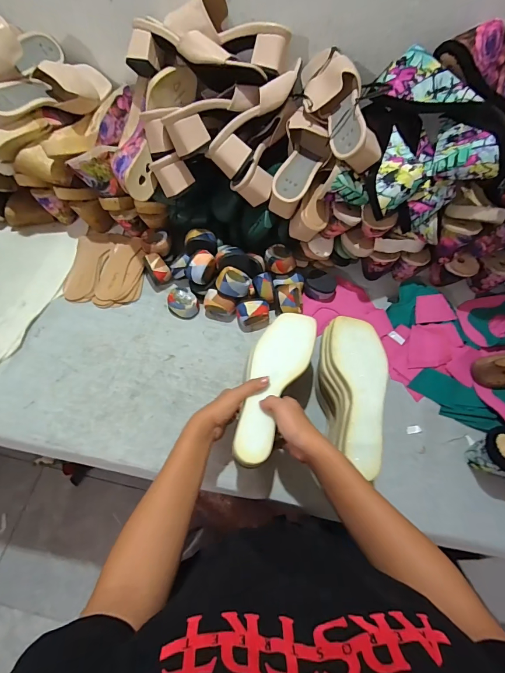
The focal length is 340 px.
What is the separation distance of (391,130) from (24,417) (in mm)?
766

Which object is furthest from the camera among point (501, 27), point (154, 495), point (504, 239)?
point (504, 239)

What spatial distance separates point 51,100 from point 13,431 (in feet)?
1.926

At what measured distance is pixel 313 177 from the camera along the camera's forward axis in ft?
1.861

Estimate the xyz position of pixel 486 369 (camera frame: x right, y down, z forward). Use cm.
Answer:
(39.9, 5.6, 58.7)

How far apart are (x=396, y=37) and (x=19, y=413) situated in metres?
0.873

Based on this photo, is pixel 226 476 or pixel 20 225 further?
pixel 20 225

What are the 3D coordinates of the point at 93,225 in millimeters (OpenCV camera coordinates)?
(-347, -240, 748)

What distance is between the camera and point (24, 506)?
46.30 inches

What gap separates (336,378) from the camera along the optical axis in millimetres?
516

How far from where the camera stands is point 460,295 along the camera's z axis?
719 mm

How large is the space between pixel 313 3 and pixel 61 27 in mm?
457

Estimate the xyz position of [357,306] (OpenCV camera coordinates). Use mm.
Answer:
(211, -60, 693)

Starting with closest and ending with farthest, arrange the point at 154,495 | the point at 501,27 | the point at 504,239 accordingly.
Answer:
the point at 154,495
the point at 501,27
the point at 504,239

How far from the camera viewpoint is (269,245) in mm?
671

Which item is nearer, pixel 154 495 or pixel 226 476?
pixel 154 495

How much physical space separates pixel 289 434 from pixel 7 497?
1.239 m

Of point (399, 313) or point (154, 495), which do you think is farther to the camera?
point (399, 313)

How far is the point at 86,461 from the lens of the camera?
1.808 ft

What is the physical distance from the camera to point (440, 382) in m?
0.619

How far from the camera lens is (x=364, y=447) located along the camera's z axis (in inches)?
17.85

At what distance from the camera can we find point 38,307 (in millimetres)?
677

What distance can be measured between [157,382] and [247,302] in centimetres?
22.0
